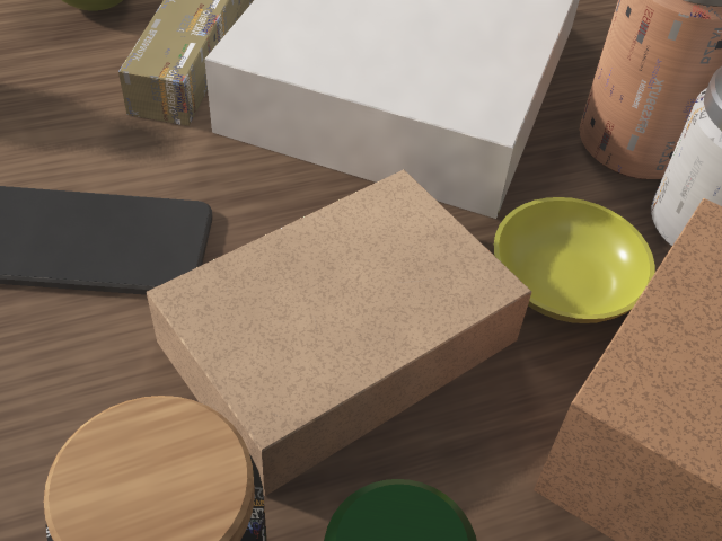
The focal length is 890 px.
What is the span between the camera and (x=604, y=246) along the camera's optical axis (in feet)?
1.84

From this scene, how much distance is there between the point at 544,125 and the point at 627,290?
0.16 metres

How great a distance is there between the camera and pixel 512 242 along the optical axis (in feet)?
1.82

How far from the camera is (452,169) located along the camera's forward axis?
0.57m

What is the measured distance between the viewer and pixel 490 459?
1.544 feet

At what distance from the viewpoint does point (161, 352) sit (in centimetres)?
50.4

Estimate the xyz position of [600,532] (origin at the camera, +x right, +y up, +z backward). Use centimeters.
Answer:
(12.1, -13.2, -44.7)

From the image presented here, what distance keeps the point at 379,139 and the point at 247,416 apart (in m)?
0.22

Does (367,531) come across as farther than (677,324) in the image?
No

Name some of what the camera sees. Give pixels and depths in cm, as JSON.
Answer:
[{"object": "box", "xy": [336, 322], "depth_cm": 46.5}, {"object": "phone", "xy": [73, 239], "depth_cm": 54.4}, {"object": "bowl", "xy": [574, 258], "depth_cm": 56.0}]

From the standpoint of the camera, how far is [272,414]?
0.43 metres

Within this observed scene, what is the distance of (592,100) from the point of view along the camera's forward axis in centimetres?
60.6

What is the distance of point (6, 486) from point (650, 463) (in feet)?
1.02

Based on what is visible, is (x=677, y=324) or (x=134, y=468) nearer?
(x=134, y=468)

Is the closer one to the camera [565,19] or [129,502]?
[129,502]

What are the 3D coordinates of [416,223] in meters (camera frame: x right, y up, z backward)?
(0.032, 0.027, -0.513)

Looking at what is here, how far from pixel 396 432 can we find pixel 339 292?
0.08 metres

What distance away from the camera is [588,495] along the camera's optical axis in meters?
0.43
